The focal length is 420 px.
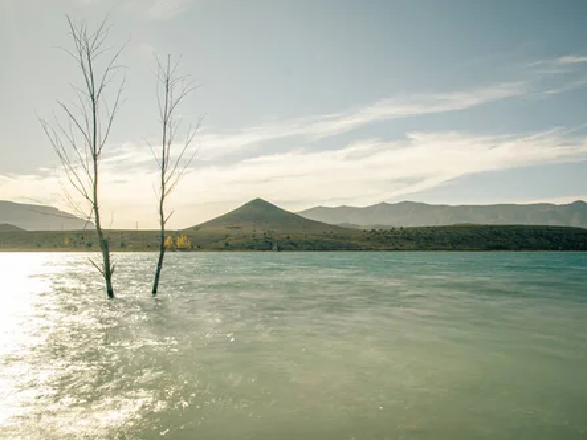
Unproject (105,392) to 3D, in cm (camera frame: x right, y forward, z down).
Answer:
(-306, 690, 282)

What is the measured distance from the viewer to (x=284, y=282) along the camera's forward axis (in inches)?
1182

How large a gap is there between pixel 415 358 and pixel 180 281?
80.1 ft

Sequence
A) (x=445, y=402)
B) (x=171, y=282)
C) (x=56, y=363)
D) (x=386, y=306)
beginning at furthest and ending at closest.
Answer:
(x=171, y=282) → (x=386, y=306) → (x=56, y=363) → (x=445, y=402)

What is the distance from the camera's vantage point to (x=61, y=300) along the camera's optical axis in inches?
797

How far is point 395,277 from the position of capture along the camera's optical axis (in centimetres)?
3443

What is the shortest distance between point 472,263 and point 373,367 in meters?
58.3

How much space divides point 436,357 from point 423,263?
5395 cm

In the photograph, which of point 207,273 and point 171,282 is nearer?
point 171,282

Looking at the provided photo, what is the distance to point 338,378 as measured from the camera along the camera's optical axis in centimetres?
789

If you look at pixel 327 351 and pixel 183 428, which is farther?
pixel 327 351

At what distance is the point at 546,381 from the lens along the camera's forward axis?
303 inches

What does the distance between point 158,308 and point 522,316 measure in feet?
48.0

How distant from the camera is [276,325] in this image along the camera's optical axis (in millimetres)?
13568

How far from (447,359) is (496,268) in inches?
1775

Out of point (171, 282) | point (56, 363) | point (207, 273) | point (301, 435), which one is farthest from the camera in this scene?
point (207, 273)

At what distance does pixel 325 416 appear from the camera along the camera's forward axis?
599cm

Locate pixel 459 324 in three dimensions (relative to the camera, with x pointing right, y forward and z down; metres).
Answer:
(5.61, 13.83, 3.53)

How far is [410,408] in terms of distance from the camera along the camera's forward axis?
6248 millimetres

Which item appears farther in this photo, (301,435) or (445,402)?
(445,402)

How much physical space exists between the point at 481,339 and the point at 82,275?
36.3 m

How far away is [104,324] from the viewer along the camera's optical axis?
1380 centimetres

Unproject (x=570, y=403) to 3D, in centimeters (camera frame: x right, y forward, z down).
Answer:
(446, 651, 296)
